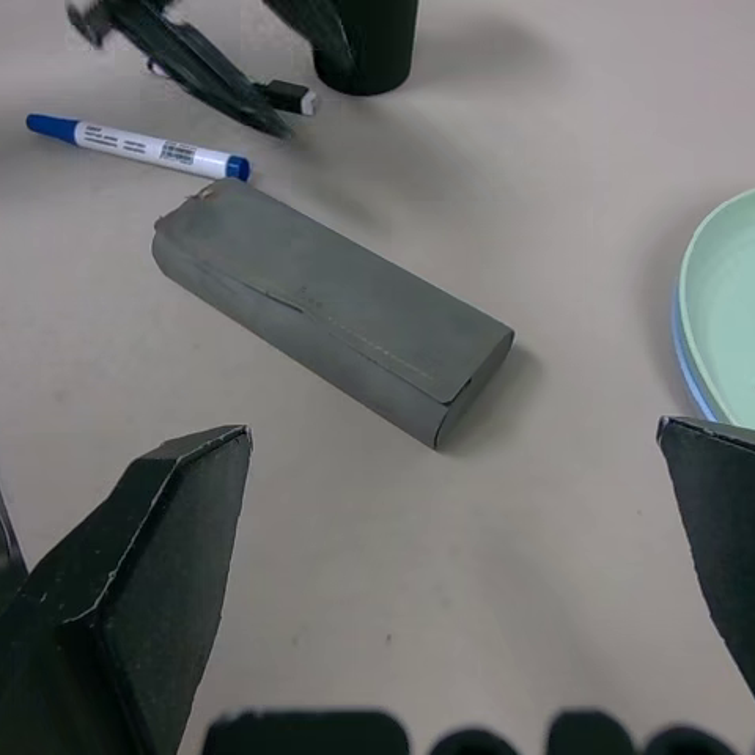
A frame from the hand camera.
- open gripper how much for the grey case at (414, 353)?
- 5.2 centimetres.
